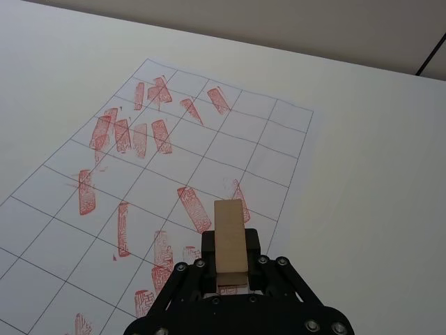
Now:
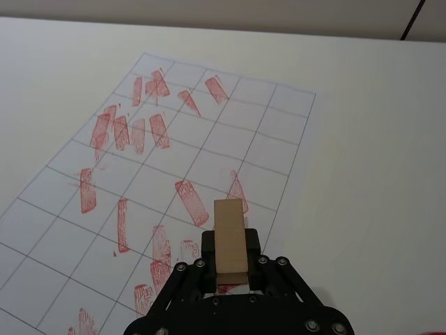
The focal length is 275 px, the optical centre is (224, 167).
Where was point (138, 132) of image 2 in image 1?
[140, 137]
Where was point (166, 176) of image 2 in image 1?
[168, 181]
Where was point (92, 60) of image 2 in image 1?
[93, 61]
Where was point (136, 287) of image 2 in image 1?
[136, 293]
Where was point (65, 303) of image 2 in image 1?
[60, 308]
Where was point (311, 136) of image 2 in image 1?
[309, 150]
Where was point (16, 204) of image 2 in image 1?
[8, 203]
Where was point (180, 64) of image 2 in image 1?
[183, 72]
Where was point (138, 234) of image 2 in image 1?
[139, 239]
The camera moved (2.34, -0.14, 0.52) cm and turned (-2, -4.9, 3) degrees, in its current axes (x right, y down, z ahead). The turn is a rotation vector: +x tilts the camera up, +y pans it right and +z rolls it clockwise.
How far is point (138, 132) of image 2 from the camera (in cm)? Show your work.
In image 1: (140, 137)
Lens distortion: small
With the camera's turn undone = (140, 137) rotated by (2, 4.9, -3) degrees = (163, 132)
Disparity in x = 163 − 138 = 25 px
Pixels from centre = 163 − 224 = -61 px
Depth = (focal length × move right − pixels from centre × move ahead) ÷ disparity = (275 × 2.34 − (-61) × 0.52) ÷ 25 = (643.5 − (-31.72)) ÷ 25 = 675.22 ÷ 25 = 27.0 cm
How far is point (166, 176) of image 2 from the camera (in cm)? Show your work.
In image 1: (168, 181)
Lens distortion: small
With the camera's turn undone = (168, 181) rotated by (2, 4.9, -3) degrees = (193, 174)
Disparity in x = 193 − 166 = 27 px
Pixels from centre = 193 − 224 = -31 px
Depth = (focal length × move right − pixels from centre × move ahead) ÷ disparity = (275 × 2.34 − (-31) × 0.52) ÷ 27 = (643.5 − (-16.12)) ÷ 27 = 659.62 ÷ 27 = 24.4 cm
